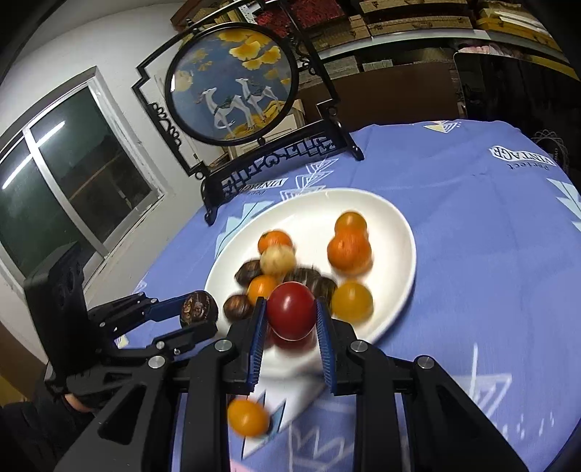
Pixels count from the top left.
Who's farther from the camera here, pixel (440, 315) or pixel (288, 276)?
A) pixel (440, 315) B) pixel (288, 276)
B)
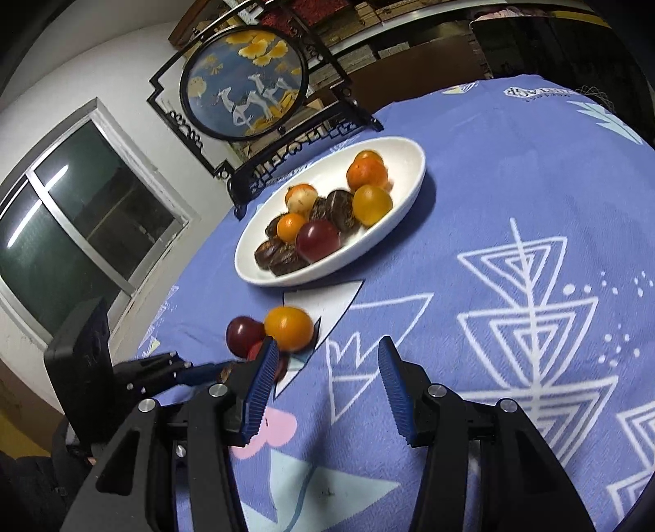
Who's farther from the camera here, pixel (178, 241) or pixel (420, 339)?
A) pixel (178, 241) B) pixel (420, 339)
A)
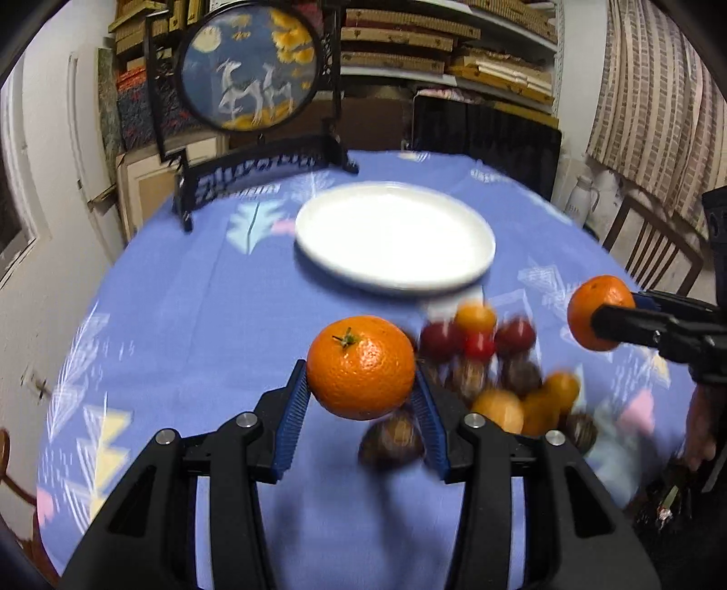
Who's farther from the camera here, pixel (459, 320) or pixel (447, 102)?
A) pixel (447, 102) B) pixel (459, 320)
A)
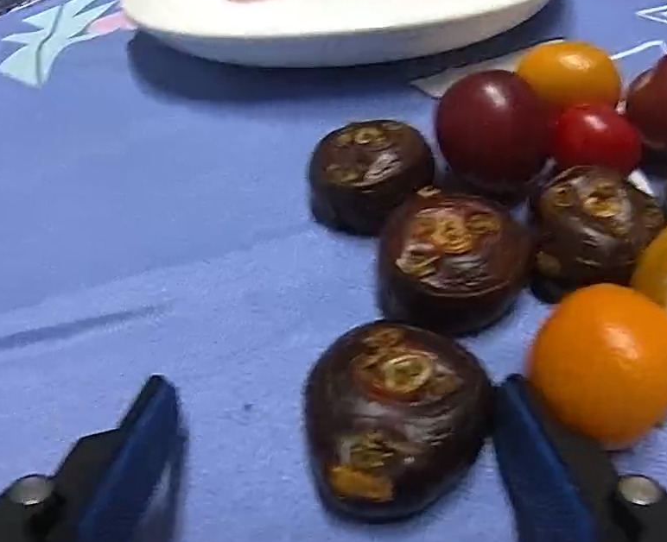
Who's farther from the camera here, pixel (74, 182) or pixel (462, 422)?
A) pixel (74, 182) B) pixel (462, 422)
A)
